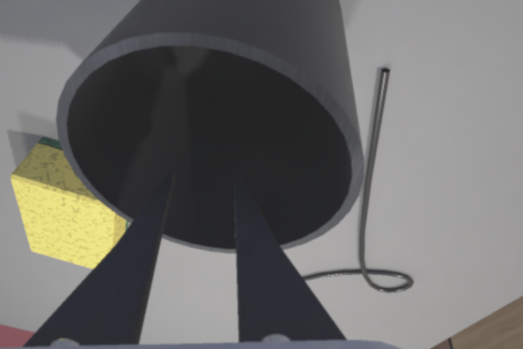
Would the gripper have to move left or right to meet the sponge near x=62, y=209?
Left.
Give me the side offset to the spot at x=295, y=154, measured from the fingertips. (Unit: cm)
Right: 4 centimeters.
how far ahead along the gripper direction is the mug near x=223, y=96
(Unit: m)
0.07 meters.
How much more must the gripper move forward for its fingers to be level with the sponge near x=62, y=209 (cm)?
8 centimeters.
